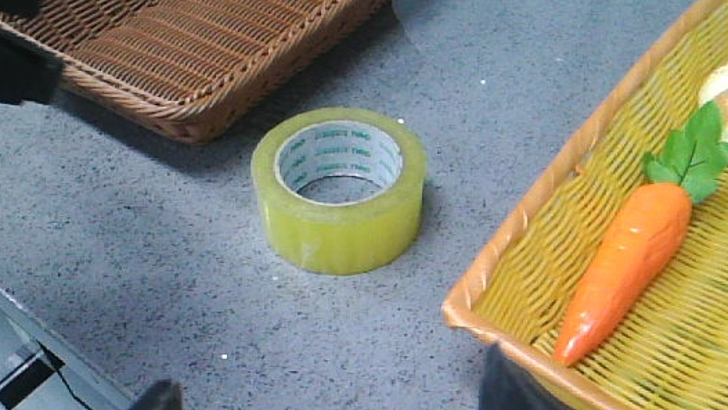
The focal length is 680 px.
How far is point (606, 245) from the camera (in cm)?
39.3
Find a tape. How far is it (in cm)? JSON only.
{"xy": [330, 238], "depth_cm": 40.7}
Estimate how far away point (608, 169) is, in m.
0.426
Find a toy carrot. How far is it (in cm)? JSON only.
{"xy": [644, 238], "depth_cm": 38.7}
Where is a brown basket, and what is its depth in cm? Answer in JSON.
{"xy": [176, 21], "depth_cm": 62.2}
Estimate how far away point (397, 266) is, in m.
0.436
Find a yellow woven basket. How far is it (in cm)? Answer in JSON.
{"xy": [677, 381], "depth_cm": 36.3}
